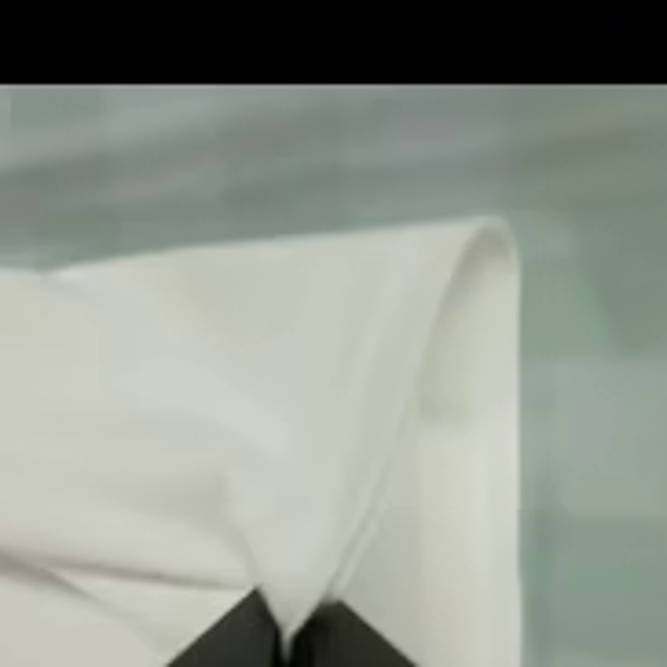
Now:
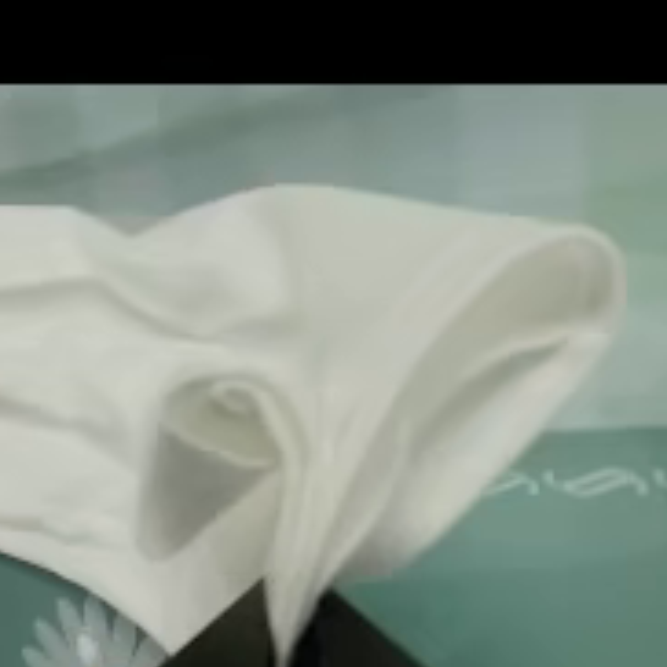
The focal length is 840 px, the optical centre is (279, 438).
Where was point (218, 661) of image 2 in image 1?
on the gripper
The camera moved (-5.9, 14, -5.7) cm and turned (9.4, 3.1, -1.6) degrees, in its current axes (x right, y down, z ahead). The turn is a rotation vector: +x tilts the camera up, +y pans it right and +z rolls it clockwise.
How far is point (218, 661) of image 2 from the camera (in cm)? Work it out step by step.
Same point in image 1: it moves with the camera, so can't triangulate
Depth ≈ 14.4 cm
